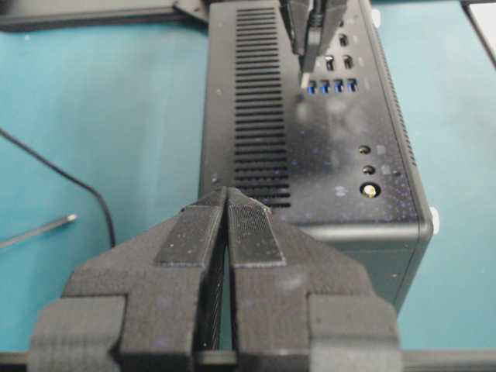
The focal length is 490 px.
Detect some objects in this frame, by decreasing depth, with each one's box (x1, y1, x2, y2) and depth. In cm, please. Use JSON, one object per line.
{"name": "black cable", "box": [0, 127, 115, 247], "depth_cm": 48.7}
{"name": "thin metal rod", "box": [0, 214, 78, 249], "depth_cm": 47.7}

